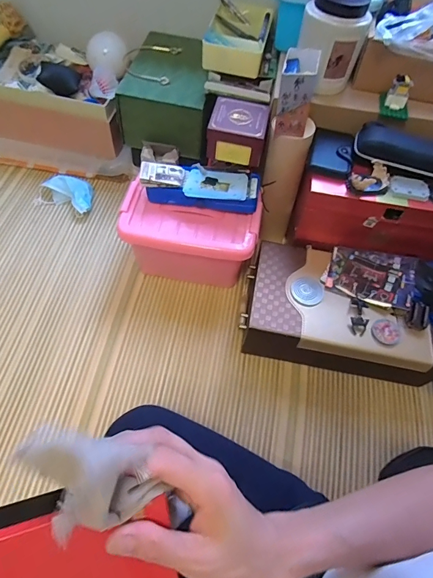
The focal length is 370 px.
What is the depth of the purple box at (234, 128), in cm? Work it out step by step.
Edges: (238, 99), (238, 166)
Physical span ~ 12.4 cm
Span in pixels = 166 - 99 = 67 px
Distance from the camera = focal length * physical span / span in pixels = 370 * 12.4 / 67 = 68.5 cm
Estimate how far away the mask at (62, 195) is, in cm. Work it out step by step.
Edges: (41, 183), (93, 201)
Physical span ~ 12.8 cm
Span in pixels = sqrt((93 - 41)**2 + (201 - 183)**2) = 55 px
Distance from the camera = focal length * physical span / span in pixels = 370 * 12.8 / 55 = 86.1 cm
